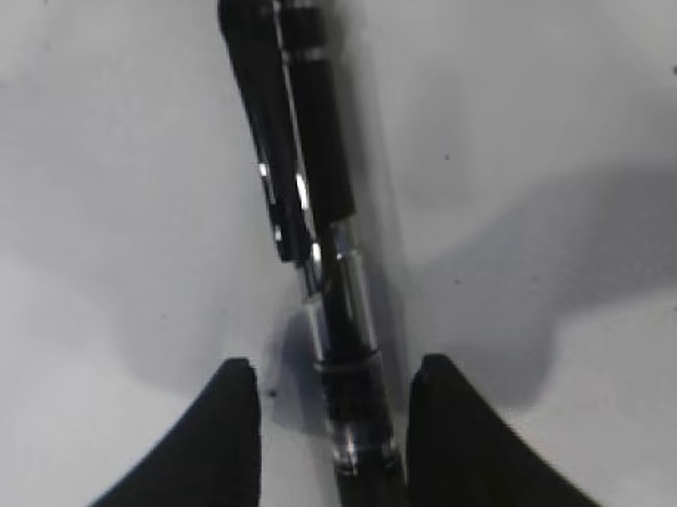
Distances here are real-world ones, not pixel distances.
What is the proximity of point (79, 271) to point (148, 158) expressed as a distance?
0.079 feet

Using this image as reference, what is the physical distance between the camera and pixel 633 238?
120mm

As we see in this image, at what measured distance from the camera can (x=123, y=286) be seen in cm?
12.9

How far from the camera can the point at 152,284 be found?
0.128 m

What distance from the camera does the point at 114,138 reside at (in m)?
0.123

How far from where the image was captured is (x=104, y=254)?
5.04 inches

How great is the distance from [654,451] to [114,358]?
0.096m

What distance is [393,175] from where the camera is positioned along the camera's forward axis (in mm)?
121

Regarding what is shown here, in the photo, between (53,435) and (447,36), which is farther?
(53,435)

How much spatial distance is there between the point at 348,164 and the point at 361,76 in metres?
0.015

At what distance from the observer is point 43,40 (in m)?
0.121

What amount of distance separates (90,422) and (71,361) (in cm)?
1.2

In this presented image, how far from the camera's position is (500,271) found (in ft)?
0.403

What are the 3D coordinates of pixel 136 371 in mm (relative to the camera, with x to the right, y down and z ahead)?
(-37, 21, 132)

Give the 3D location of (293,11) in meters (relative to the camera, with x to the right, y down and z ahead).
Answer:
(-0.007, -0.036, 0.108)

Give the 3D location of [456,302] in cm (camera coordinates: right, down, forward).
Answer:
(2.0, 0.8, 12.5)

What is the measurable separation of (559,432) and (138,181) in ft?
0.279

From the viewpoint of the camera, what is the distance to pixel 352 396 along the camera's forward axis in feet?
0.394

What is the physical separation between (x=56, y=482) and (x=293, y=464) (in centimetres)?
4.5
